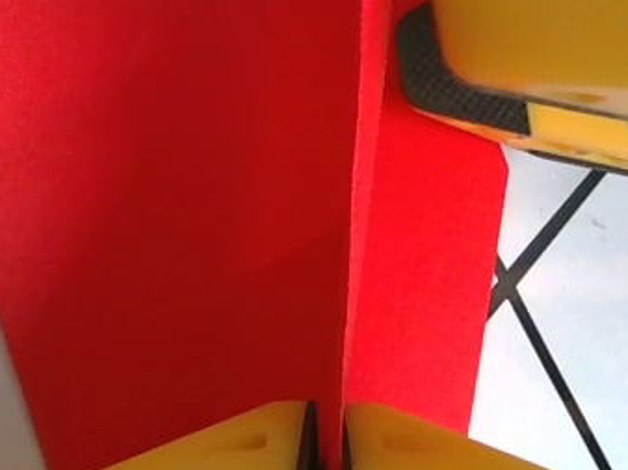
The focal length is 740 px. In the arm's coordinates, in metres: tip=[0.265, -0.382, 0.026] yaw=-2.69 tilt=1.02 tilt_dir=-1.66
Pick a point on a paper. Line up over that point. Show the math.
Paper: pixel (153, 90)
Spot straight below the gripper: (250, 436)
Offset right in the image ≈ -0.022 m
Offset up in the image ≈ 0.047 m
Image right, in the arm's axes = (cos(yaw), sin(yaw)) = (cos(-2.69), sin(-2.69)) = (-0.900, -0.436)
Image up, in the arm's axes = (-sin(yaw), cos(yaw)) = (0.436, -0.900)
Move = offset right * image right + offset up * image up = -0.022 * (-0.900, -0.436) + 0.047 * (0.436, -0.900) = (0.040, -0.033) m
Goal = tip + move = (0.265, -0.382) + (0.040, -0.033) = (0.305, -0.415) m
Distance to move = sqrt(0.040^2 + (-0.033)^2) = 0.052 m
Lined up already (within 0.02 m)? 0.052 >= 0.02, so no
